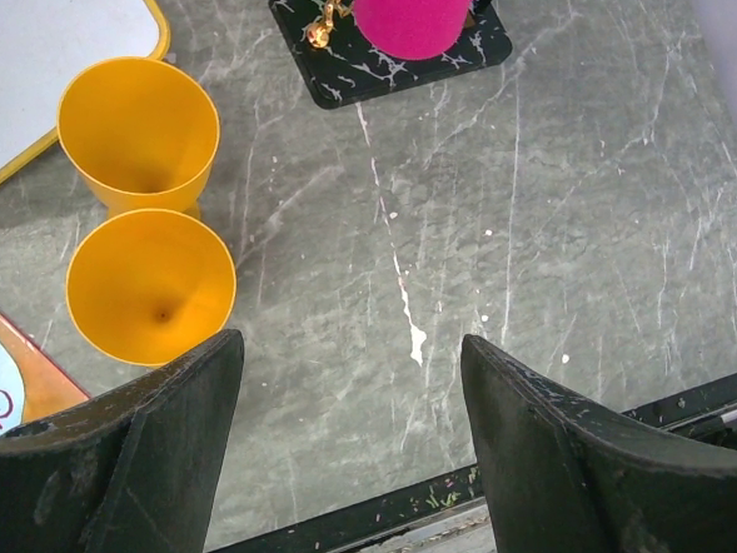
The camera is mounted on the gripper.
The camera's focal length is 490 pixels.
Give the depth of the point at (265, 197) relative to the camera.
0.46 metres
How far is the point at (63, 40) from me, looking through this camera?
0.32 metres
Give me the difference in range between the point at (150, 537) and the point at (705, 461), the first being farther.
0.02 metres
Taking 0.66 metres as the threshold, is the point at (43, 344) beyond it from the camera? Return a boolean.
false
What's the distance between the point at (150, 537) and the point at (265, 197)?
0.39 metres
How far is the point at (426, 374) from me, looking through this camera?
0.47 metres
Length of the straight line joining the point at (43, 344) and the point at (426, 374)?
0.33 metres
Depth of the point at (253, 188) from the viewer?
0.45 metres
